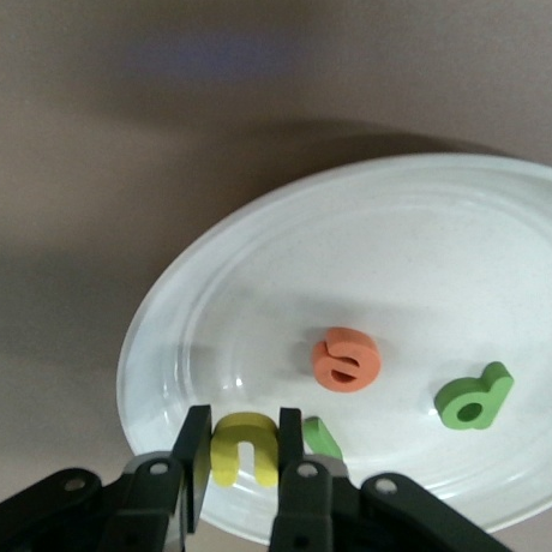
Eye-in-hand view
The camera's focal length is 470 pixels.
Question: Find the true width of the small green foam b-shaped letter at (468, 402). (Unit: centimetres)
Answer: Maybe 3 centimetres.

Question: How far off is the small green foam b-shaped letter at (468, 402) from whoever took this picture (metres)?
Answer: That's 0.19 metres.

